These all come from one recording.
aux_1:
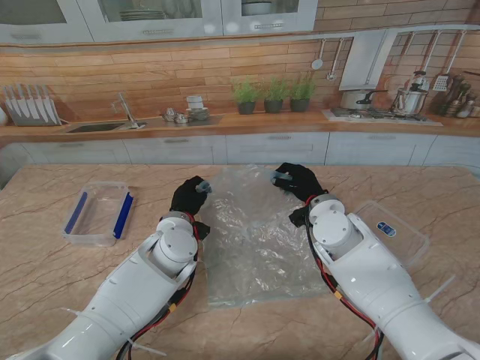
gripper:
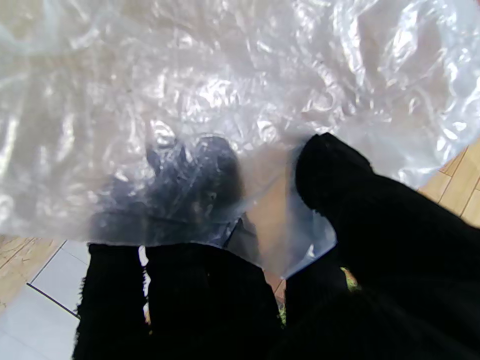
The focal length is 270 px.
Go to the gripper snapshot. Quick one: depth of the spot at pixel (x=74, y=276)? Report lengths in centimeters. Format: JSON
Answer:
{"answer_cm": 31.6}
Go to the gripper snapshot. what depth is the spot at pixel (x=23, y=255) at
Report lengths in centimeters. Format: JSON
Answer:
{"answer_cm": 25.8}
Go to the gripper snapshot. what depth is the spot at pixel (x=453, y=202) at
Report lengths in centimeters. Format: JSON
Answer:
{"answer_cm": 34.0}
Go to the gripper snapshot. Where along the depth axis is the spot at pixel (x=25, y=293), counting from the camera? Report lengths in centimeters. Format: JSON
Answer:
{"answer_cm": 30.4}
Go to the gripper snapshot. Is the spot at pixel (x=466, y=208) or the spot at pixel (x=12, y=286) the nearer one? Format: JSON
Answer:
{"answer": "spot at pixel (x=12, y=286)"}
